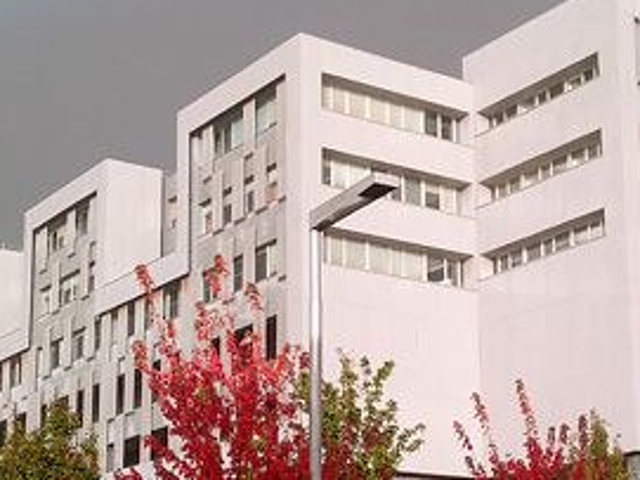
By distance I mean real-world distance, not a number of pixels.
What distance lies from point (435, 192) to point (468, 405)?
1235 centimetres

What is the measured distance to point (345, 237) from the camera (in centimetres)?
7184

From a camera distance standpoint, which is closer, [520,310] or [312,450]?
[312,450]

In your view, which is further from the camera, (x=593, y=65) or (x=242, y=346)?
(x=593, y=65)

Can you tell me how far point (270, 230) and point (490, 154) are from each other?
13279 millimetres

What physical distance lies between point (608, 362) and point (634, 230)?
667 centimetres

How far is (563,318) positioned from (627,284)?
15.1 feet

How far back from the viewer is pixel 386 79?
75771 mm

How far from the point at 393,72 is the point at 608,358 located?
20763 millimetres

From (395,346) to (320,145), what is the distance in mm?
11272

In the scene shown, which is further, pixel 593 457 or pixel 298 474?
pixel 593 457

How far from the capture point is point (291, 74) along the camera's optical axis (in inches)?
2892

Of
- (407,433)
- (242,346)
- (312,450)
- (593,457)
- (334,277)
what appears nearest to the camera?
(312,450)

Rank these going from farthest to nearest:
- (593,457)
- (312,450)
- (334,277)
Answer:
1. (334,277)
2. (593,457)
3. (312,450)

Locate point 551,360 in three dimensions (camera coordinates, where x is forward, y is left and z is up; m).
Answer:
(69.36, -11.89, -6.17)

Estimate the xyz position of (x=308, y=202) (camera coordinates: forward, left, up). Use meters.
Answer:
(69.85, 0.56, 1.90)

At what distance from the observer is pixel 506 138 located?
75691 mm

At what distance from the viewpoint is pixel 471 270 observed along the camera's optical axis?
3002 inches

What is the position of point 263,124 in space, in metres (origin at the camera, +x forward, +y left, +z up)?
(76.36, 3.06, 6.35)

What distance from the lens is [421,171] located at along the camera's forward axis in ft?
248

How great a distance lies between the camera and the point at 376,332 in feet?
232

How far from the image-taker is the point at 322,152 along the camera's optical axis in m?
72.7

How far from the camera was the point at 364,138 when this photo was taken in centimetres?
7418
